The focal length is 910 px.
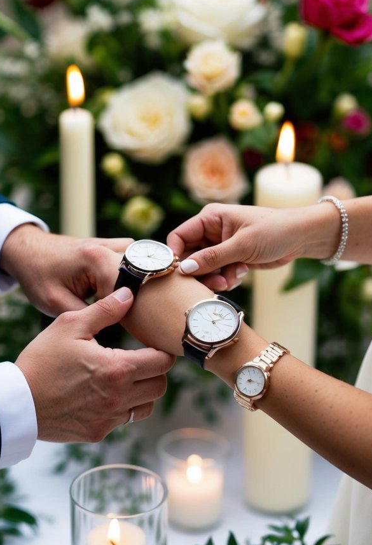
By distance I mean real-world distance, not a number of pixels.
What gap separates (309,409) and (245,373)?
0.07 metres

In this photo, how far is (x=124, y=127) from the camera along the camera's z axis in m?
1.43

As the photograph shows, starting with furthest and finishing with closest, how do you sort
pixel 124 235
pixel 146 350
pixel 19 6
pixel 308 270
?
pixel 19 6 → pixel 124 235 → pixel 308 270 → pixel 146 350

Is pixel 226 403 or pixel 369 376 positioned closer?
pixel 369 376

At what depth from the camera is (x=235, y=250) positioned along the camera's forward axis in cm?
105

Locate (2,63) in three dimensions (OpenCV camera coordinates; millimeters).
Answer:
(-333, -382, 1652)

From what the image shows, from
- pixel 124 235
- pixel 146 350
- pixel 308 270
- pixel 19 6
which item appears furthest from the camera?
pixel 19 6

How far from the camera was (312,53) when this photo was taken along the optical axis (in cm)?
153

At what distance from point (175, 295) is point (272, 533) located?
0.37 meters

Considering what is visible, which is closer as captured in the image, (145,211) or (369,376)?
(369,376)

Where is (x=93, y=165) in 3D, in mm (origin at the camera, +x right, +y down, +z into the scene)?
(-158, -183, 1555)

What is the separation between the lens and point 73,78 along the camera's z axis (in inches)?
51.7

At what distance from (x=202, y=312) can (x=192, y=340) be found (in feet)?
0.12

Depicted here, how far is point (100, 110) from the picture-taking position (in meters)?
1.53

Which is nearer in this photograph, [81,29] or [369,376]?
[369,376]

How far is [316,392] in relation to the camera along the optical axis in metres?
0.83

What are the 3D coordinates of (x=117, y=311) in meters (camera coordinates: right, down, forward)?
(-0.08, 0.04, 1.01)

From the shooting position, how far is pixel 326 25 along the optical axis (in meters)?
1.37

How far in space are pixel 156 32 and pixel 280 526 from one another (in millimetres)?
842

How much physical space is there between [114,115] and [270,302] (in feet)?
1.36

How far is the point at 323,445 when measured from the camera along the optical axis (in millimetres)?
821

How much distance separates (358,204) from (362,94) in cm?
54

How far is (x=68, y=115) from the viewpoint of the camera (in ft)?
4.24
